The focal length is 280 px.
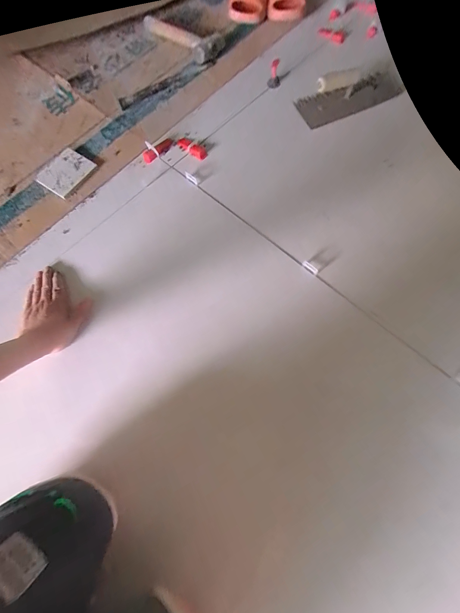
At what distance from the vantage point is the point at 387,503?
0.493 m

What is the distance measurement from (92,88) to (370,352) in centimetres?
107.3

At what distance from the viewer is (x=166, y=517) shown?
51.1 centimetres

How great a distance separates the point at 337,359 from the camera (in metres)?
0.575

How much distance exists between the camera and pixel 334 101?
2.373ft

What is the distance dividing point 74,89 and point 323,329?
0.908 meters

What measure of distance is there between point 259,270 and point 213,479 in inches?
17.22

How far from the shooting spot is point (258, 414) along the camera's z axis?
0.580 m

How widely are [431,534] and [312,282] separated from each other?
0.460 metres

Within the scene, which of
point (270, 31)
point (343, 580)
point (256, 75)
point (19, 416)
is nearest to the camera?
point (343, 580)

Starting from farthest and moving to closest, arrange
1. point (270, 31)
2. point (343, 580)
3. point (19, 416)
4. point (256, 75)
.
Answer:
point (270, 31)
point (256, 75)
point (19, 416)
point (343, 580)

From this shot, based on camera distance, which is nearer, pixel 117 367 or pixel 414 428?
pixel 414 428

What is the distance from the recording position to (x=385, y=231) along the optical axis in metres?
0.712

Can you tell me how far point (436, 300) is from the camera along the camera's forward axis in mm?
556

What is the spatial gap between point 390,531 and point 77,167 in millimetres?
957

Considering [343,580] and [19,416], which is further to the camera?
[19,416]

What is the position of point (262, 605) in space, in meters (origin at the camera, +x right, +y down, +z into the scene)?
(0.052, 0.481, 0.449)

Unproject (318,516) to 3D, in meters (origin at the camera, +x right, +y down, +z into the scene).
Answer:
(0.163, 0.386, 0.512)

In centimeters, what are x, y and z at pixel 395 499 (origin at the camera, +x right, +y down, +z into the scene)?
(29.2, 34.0, 49.1)

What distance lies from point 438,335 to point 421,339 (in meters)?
0.034

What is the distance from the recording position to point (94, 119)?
0.733 metres

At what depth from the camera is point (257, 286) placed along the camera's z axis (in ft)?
2.055

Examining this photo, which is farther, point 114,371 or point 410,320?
point 114,371
